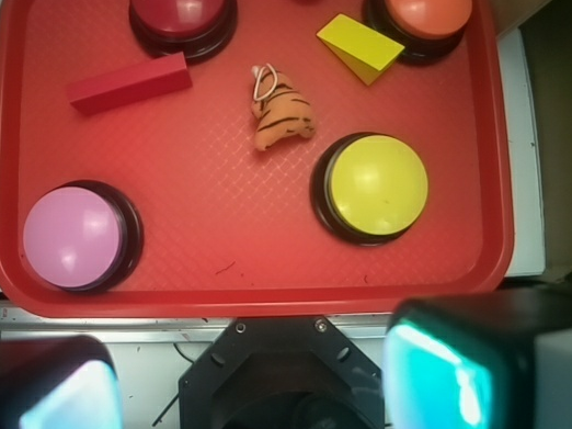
Looking at the picture, what's the actual width of the block? 2.7 cm
Find the real distance, not the image one, between the red button at (183, 2) and the block at (129, 81). 7.1 cm
length the block please 9.2 cm
For this image, determine the depth of the red button. 26.2 cm
